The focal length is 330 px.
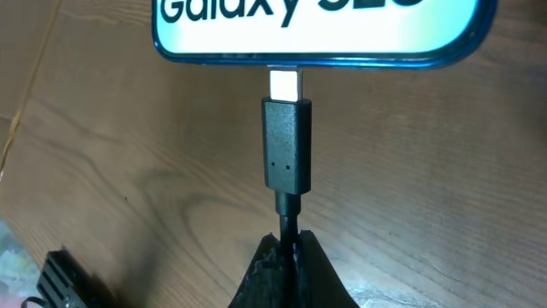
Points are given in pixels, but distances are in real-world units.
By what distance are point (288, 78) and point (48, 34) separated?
2.886 ft

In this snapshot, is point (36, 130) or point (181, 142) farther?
point (36, 130)

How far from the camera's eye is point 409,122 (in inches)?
10.48

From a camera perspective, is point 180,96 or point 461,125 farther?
point 180,96

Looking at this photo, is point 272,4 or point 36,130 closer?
point 272,4

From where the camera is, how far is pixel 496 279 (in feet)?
0.71

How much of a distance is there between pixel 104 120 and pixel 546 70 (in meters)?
0.57

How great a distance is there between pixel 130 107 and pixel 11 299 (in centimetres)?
64.2

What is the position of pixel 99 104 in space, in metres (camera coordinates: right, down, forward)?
(-0.298, -0.085, 0.560)

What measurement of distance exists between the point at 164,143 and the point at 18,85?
0.55m

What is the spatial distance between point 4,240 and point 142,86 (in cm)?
59.7

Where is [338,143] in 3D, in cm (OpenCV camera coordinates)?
(6.0, -1.0, 29.9)

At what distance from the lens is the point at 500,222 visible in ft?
0.73

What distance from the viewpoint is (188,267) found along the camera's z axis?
0.38m

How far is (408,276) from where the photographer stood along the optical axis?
0.25m

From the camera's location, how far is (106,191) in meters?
0.50

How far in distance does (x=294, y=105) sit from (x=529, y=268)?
22.1 centimetres

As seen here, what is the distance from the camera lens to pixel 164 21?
0.09 metres

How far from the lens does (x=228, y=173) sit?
368 millimetres

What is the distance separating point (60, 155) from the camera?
0.61 metres

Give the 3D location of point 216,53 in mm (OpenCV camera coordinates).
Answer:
(-14, -25, 81)

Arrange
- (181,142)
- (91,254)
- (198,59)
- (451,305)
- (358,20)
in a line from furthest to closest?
1. (91,254)
2. (181,142)
3. (451,305)
4. (198,59)
5. (358,20)

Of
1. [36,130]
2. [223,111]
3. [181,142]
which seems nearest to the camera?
[223,111]
